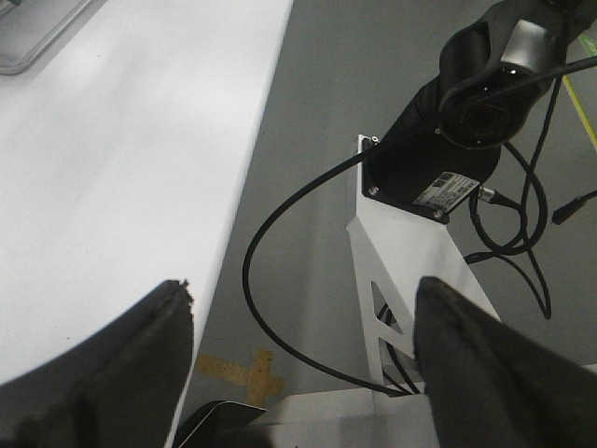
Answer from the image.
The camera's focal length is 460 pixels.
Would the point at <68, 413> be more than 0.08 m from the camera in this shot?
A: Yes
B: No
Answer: B
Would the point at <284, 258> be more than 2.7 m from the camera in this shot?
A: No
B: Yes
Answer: A
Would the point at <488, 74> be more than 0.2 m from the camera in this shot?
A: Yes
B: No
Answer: A
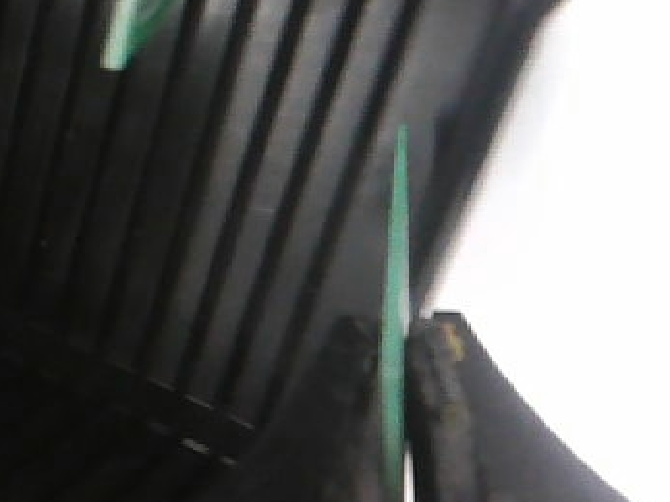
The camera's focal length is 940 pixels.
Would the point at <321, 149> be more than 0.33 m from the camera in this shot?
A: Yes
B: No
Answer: B
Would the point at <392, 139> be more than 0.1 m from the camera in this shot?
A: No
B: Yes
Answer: B
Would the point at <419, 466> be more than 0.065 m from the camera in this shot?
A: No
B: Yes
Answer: B
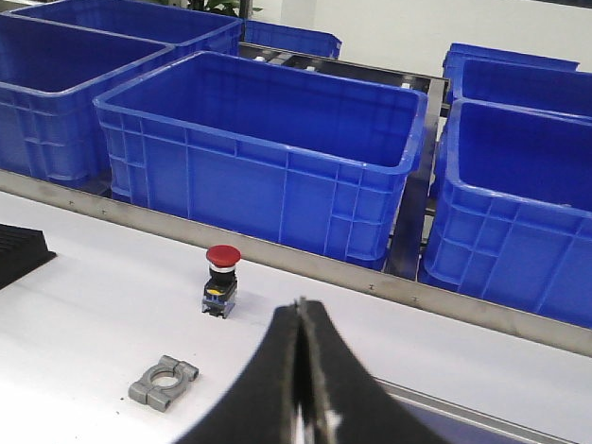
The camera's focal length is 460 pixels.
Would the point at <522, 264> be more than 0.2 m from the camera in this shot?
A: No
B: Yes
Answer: B
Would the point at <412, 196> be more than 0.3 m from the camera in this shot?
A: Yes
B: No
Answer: A
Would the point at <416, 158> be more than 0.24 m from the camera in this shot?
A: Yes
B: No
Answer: A
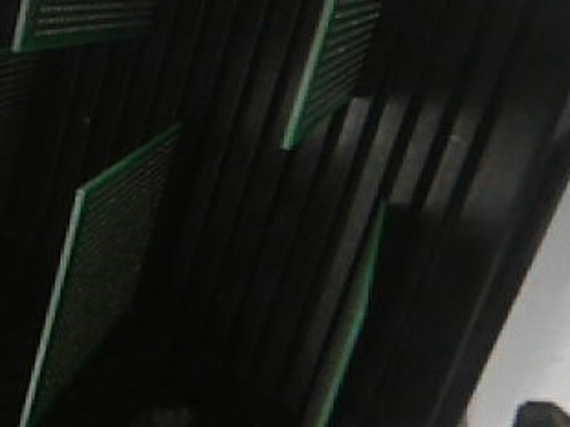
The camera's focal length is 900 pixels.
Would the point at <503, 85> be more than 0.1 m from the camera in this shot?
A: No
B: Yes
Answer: B
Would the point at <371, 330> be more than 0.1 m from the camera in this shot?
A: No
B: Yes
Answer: B
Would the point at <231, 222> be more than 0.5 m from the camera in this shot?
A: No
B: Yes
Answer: A
